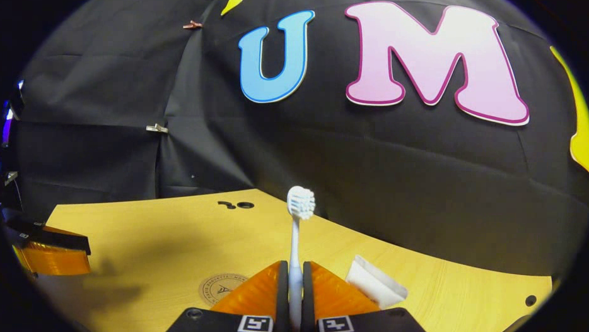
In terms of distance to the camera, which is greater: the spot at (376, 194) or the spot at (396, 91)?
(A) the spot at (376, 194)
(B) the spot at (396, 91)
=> (A) the spot at (376, 194)
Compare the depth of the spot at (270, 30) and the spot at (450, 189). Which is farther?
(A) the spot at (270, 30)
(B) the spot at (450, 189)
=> (A) the spot at (270, 30)
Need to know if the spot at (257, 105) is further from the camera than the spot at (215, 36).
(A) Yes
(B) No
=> (B) No
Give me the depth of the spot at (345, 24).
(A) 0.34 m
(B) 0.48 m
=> (A) 0.34 m
